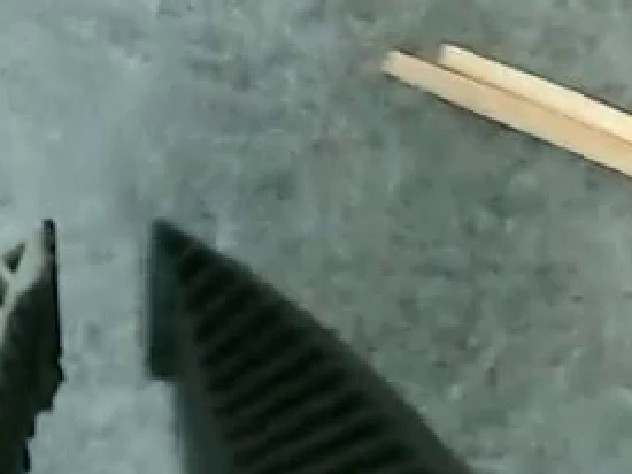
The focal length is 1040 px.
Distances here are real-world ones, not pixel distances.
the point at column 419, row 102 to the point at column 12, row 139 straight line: 7.9 cm
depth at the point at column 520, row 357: 21.5 cm
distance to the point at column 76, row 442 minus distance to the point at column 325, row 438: 9.5 cm
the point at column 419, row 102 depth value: 20.7 cm
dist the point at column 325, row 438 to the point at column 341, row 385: 0.8 cm
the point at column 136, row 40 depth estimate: 19.3 cm
